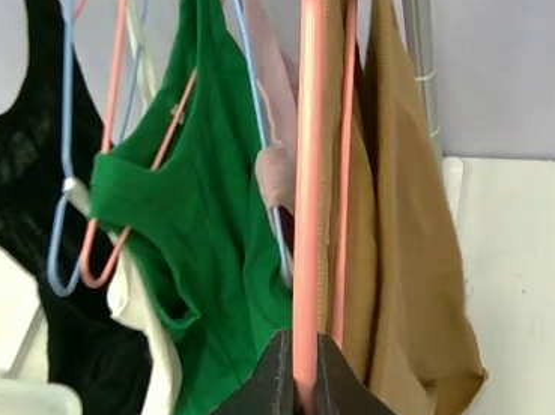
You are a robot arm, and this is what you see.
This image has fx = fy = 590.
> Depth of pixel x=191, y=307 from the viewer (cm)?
55.8 cm
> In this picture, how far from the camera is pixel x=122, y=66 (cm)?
84.5 cm
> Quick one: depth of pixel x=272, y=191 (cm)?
40.7 cm
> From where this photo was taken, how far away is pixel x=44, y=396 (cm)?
60.4 cm
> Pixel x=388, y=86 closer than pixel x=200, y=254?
Yes
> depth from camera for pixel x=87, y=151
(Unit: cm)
64.6 cm
